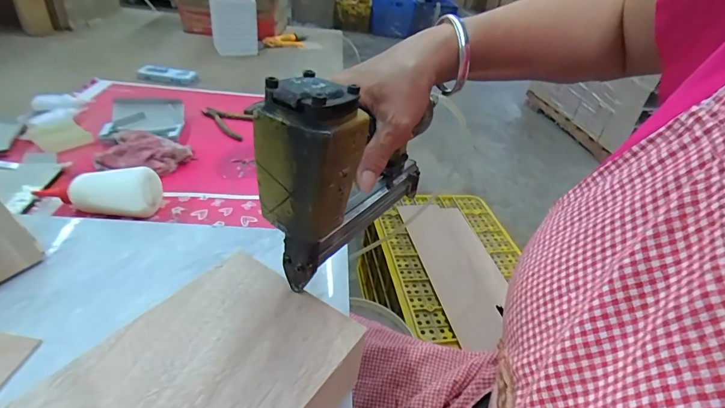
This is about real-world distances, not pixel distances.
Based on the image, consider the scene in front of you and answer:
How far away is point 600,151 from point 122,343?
2797mm

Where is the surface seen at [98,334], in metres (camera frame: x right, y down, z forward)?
(-0.246, 0.122, 0.369)

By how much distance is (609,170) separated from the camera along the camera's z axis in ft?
0.680

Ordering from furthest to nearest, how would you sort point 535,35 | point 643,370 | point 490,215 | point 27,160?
point 490,215 > point 27,160 > point 535,35 > point 643,370

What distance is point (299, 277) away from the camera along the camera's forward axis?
0.317 meters

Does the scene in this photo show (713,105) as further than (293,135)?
No

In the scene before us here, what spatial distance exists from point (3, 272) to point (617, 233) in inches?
20.76

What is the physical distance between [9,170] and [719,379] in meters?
0.802

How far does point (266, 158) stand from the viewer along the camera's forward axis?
25.5cm

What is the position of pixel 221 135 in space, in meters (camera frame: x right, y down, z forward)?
(-0.260, -0.127, 0.732)

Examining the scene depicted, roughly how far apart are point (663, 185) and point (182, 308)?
1.026ft

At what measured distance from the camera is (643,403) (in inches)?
4.93

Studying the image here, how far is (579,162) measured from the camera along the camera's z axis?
2.461 m

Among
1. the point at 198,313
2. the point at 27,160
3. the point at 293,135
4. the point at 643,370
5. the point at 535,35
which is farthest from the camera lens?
the point at 27,160

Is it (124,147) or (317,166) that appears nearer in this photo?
(317,166)

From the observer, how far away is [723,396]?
110 mm

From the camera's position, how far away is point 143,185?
50.5cm

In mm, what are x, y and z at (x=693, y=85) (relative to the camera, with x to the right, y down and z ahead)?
(156, -56, 187)

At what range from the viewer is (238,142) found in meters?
0.715

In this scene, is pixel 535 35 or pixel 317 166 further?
pixel 535 35

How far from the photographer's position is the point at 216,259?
18.27 inches

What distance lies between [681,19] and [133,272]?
1.721ft

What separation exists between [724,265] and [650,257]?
2.6 centimetres
